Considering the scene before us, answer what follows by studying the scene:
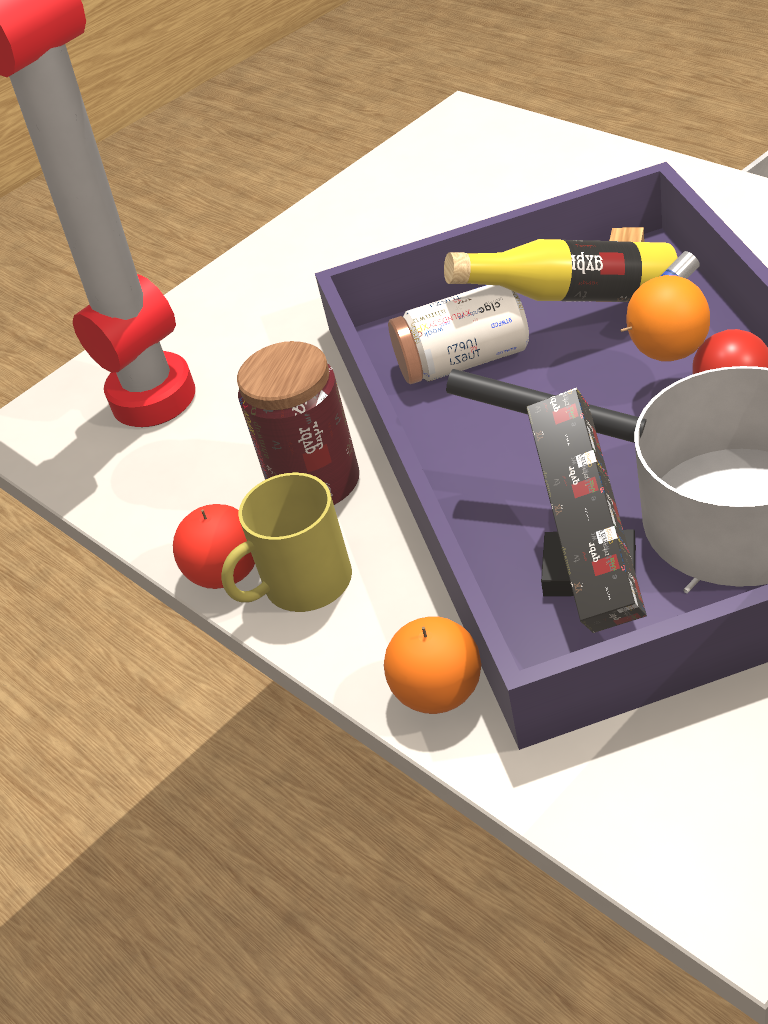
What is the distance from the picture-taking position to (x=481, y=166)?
1645 mm

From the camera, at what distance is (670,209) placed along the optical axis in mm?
1436

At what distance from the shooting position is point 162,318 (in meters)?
1.343

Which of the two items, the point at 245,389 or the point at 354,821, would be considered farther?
the point at 354,821

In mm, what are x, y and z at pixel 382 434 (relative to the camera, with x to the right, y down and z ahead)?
(-1, -73, 1263)

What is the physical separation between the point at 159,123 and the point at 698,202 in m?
2.557

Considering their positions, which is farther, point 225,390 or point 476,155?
point 476,155

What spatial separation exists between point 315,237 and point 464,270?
36.6 cm

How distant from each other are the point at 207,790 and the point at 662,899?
1218mm

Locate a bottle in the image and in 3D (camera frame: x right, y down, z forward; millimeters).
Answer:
(565, 269), at (176, -235, 1295)

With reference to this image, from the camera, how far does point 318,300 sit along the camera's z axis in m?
1.504

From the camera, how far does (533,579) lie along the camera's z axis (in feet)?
3.757

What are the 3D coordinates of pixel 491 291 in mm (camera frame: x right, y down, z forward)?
(107, -219, 1325)

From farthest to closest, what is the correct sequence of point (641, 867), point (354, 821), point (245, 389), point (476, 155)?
1. point (354, 821)
2. point (476, 155)
3. point (245, 389)
4. point (641, 867)

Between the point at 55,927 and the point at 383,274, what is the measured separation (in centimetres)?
109.0

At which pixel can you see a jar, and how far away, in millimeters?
(458, 333), 1311 millimeters

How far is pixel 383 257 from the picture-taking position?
1.406 metres

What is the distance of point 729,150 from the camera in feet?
9.959

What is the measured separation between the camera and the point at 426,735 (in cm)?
105.3
